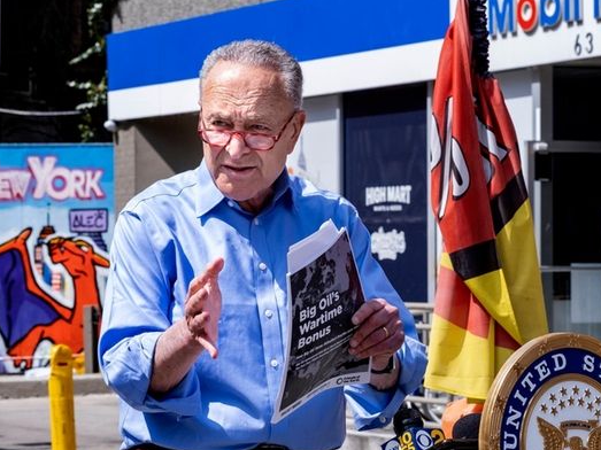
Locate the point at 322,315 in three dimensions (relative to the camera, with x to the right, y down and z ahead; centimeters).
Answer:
(4, 18, 316)

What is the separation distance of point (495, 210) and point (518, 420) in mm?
3068

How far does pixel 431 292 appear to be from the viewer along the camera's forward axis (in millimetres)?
13479

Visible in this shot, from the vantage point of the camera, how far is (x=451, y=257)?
7210 millimetres

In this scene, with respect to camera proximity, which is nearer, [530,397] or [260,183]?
[260,183]

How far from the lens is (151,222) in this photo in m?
3.35

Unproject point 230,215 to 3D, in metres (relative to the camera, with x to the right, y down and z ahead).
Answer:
(-0.15, -0.02, 3.40)

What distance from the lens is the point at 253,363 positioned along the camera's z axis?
130 inches

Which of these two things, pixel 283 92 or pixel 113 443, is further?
pixel 113 443

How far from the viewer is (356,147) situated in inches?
569

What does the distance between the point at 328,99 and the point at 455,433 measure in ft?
31.4

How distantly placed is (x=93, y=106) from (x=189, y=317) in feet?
91.1

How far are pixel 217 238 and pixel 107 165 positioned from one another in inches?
631

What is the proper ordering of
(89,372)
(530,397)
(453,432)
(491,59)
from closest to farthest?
(530,397)
(453,432)
(491,59)
(89,372)

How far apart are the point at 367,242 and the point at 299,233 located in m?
0.19

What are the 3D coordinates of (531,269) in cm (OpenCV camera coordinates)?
(109, 21, 725)

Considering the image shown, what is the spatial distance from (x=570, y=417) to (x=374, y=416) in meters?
1.16

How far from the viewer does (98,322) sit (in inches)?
739

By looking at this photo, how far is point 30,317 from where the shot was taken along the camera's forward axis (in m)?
19.2

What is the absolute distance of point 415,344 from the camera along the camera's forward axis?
349 centimetres

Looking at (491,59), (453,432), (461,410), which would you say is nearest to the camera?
(453,432)

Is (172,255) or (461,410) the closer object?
(172,255)

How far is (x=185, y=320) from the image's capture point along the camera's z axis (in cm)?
306
